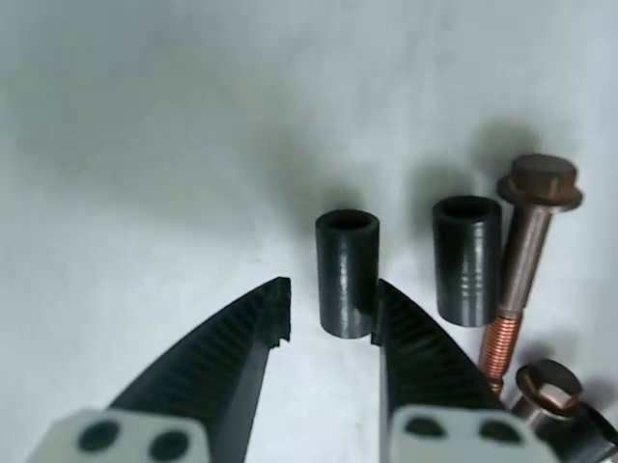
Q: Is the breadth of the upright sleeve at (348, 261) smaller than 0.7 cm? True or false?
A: False.
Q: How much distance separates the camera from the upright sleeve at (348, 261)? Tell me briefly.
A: It's roughly 11.7 cm from the lens.
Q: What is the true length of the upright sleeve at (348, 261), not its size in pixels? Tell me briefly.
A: I'd guess 3.8 cm.
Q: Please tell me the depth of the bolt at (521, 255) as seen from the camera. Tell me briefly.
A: It's 12.1 cm away.
